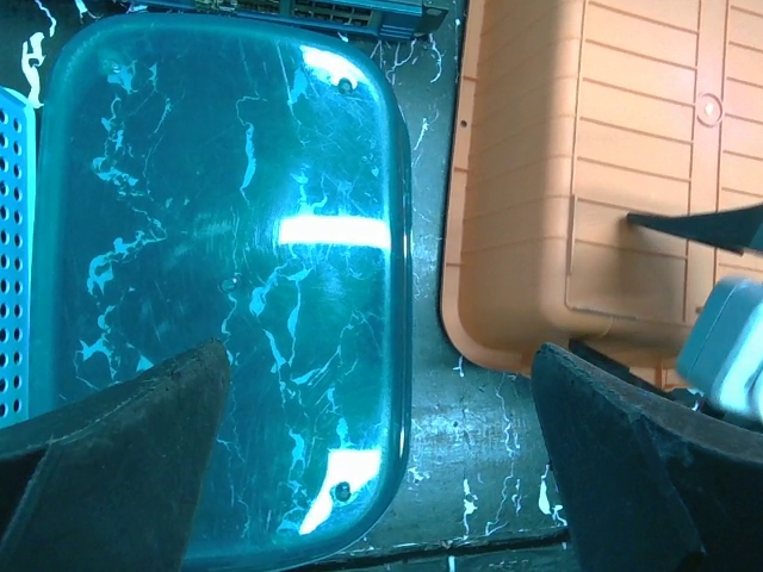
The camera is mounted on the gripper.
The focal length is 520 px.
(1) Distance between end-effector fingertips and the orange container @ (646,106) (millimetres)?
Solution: 284 mm.
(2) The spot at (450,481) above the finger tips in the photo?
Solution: No.
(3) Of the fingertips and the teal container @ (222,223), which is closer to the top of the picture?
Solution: The teal container @ (222,223).
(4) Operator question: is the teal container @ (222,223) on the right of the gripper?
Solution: No.
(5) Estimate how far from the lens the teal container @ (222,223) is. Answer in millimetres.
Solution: 367 mm.
